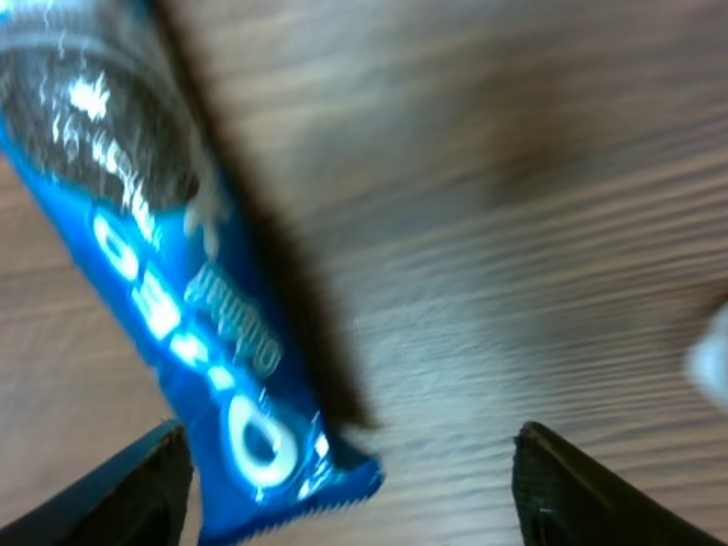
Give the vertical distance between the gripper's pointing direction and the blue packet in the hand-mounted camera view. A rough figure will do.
up by 0.07 m
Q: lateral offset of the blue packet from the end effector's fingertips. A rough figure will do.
left by 0.06 m
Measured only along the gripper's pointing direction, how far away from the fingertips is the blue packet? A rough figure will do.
about 0.04 m
